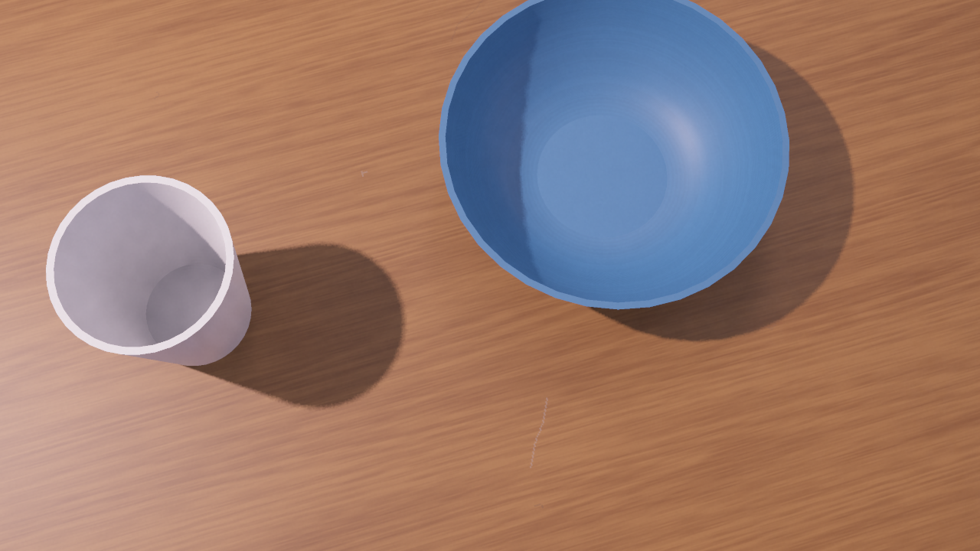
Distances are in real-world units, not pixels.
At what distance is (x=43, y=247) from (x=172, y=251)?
0.237ft

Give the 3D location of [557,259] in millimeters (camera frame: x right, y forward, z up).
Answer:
(32, 490, 8)

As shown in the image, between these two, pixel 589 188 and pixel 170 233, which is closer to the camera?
pixel 170 233

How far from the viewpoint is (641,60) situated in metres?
0.509

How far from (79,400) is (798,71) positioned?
1.262 feet

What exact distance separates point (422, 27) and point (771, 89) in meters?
0.178

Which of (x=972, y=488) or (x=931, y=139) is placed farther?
(x=931, y=139)

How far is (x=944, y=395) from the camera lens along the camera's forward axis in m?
0.486

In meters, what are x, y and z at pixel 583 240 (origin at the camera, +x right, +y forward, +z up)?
(0.045, 0.500, 0.017)

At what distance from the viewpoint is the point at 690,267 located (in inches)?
18.65

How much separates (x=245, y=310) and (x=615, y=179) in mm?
186

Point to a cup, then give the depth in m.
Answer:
(149, 273), 0.482 m

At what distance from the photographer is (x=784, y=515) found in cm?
47.1

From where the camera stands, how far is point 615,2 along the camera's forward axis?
491 mm

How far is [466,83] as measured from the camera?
0.478 meters

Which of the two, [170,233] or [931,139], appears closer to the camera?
[170,233]

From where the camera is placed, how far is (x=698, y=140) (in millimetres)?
507

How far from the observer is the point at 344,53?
0.529 meters
